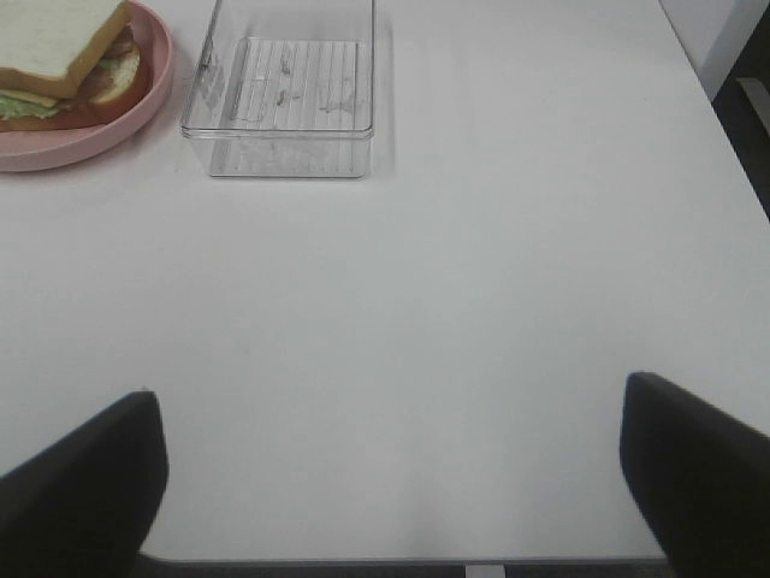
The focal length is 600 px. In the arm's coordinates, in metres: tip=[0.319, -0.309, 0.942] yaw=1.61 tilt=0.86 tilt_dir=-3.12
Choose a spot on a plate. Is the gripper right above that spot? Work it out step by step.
Plate: at (46, 149)
Where the gripper would land: (368, 530)
Offset right in the picture ≈ -0.225 m
Offset up in the picture ≈ 0.247 m
Picture right, in the arm's axes = (cos(yaw), sin(yaw)) = (cos(1.61), sin(1.61)) = (-0.039, 0.999)
Picture up, in the arm's axes = (-sin(yaw), cos(yaw)) = (-0.999, -0.039)
Move = offset right × picture right + offset up × picture up = -0.225 × (-0.039, 0.999) + 0.247 × (-0.999, -0.039) = (-0.238, -0.234) m
Target = tip + move = (0.319, -0.309) + (-0.238, -0.234) = (0.081, -0.543) m
Length of the move = √((-0.238)² + (-0.234)²) = 0.334 m
Lined up (within 0.02 m)? 0.334 ≥ 0.02, so no
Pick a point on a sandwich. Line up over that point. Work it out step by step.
Sandwich: at (73, 66)
Where the gripper would land: (368, 530)
Offset right in the picture ≈ -0.221 m
Offset up in the picture ≈ 0.320 m
Picture right, in the arm's axes = (cos(yaw), sin(yaw)) = (cos(1.61), sin(1.61)) = (-0.039, 0.999)
Picture up, in the arm's axes = (-sin(yaw), cos(yaw)) = (-0.999, -0.039)
Move = offset right × picture right + offset up × picture up = -0.221 × (-0.039, 0.999) + 0.320 × (-0.999, -0.039) = (-0.311, -0.233) m
Target = tip + move = (0.319, -0.309) + (-0.311, -0.233) = (0.008, -0.542) m
Length of the move = √((-0.311)² + (-0.233)²) = 0.389 m
Lined up before the move (within 0.02 m)? 0.389 ≥ 0.02, so no
